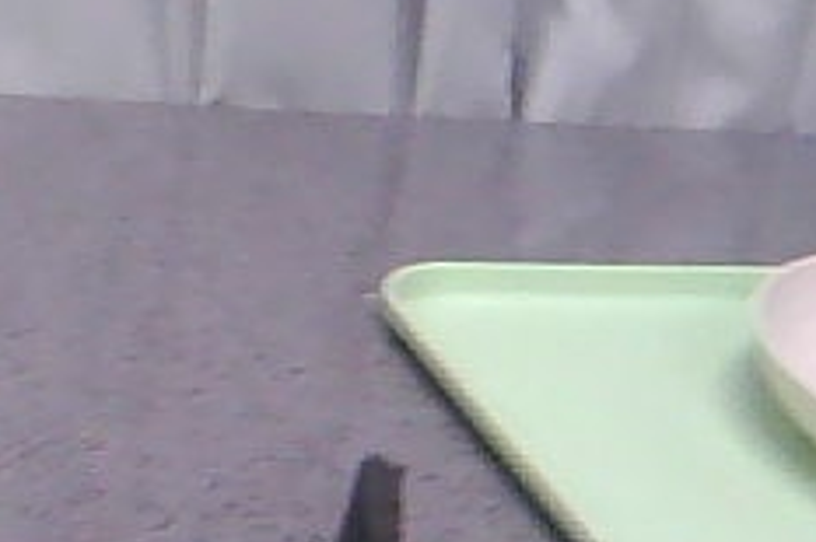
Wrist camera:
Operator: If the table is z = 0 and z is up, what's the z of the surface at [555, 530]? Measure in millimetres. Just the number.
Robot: 0
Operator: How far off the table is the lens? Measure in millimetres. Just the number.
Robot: 223
